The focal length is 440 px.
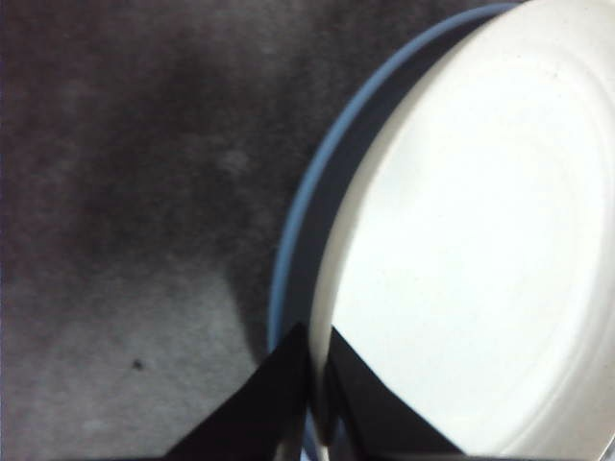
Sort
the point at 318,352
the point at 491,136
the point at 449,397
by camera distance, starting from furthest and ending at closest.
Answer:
the point at 449,397
the point at 491,136
the point at 318,352

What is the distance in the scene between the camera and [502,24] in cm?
11.7

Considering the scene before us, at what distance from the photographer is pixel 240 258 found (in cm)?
14.5

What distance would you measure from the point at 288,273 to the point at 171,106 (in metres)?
0.064

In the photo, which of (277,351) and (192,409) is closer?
(277,351)

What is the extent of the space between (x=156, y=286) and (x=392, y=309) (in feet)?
0.245

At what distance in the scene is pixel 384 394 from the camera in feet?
0.275

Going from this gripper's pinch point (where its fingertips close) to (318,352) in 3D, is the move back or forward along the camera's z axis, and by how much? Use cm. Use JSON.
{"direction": "back", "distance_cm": 2.5}

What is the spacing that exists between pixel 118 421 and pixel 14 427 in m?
0.027

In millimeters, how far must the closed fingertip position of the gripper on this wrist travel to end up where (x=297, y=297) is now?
20

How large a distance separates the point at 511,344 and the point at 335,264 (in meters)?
0.137

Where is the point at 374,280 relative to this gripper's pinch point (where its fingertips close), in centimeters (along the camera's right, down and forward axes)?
(1.7, -1.5, 0.9)

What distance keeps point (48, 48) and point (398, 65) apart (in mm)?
108

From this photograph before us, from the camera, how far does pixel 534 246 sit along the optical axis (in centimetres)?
18.3

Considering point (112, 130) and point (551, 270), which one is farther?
point (551, 270)

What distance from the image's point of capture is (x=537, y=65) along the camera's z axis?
0.138m

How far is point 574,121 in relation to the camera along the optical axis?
0.554 feet

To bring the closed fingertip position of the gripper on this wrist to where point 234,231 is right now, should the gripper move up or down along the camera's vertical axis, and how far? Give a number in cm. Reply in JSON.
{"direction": "up", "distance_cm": 2.9}

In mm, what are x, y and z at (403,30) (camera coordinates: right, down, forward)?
(32, -72, 158)

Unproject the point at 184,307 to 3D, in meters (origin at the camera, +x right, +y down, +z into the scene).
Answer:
(-0.041, 0.025, 0.140)

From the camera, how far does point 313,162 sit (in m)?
0.148

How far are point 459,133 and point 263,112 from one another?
61mm

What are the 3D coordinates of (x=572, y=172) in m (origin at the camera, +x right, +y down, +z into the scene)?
(0.107, -0.024, 0.183)

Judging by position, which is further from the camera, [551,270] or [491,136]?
[551,270]

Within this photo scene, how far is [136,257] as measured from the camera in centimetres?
13.0

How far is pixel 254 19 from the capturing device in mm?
133

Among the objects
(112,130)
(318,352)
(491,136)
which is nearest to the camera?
(318,352)
